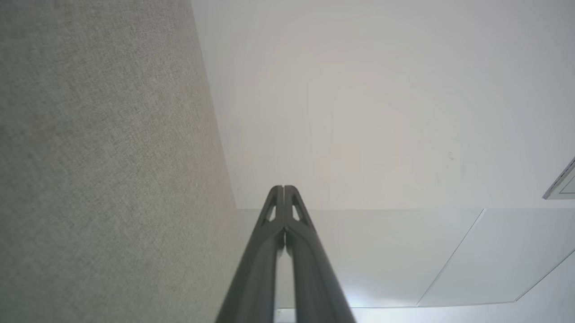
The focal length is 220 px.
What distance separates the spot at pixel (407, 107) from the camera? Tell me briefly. About 19.3 in.
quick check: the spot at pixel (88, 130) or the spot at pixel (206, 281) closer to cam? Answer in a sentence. The spot at pixel (88, 130) is nearer the lens.
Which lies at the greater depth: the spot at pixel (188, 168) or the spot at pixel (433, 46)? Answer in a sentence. That would be the spot at pixel (433, 46).
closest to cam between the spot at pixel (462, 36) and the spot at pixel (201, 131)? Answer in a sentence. The nearer one is the spot at pixel (201, 131).
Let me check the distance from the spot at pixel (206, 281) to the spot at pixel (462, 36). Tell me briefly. ~23.9 in
